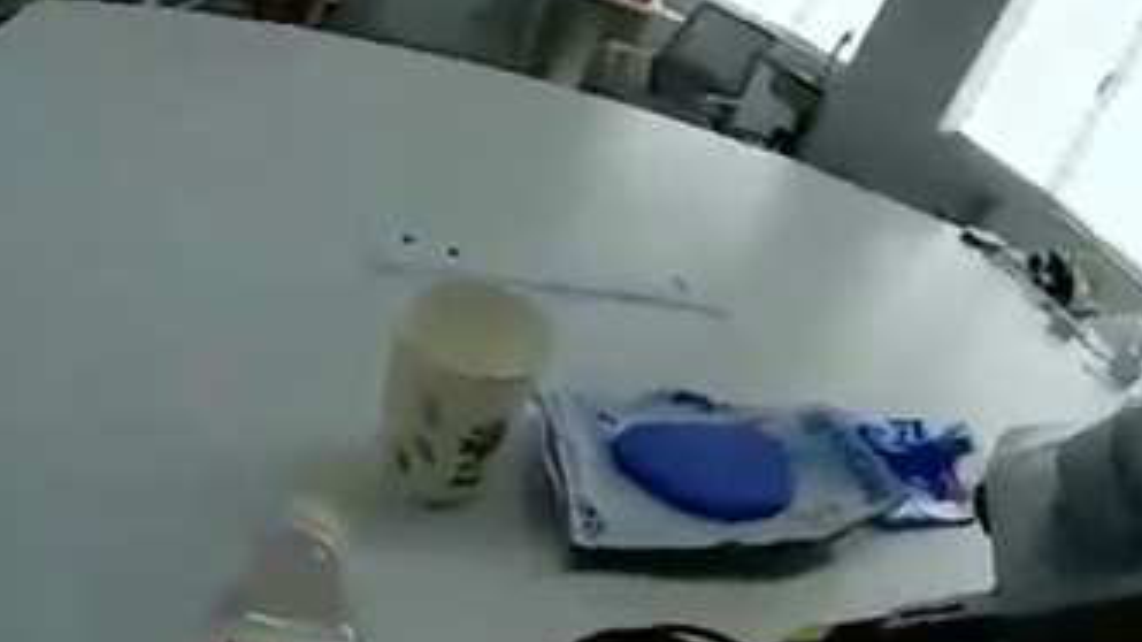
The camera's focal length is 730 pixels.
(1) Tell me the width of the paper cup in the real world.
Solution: I'd put it at 5.2 centimetres.
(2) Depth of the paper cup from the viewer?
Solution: Roughly 29.6 centimetres from the viewpoint.
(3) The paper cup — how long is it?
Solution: Estimated 9.4 centimetres.
